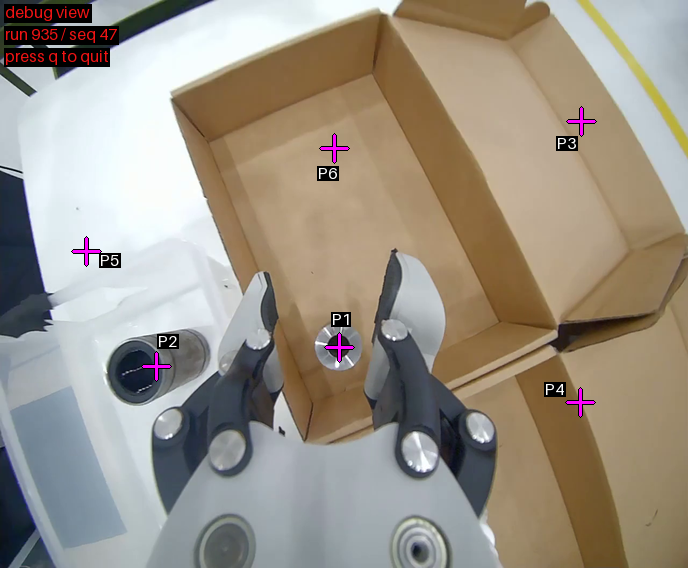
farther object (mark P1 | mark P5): Mark P5.
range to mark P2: 18.8 cm.
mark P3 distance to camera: 27.5 cm.
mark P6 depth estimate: 27.2 cm.
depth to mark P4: 17.7 cm.
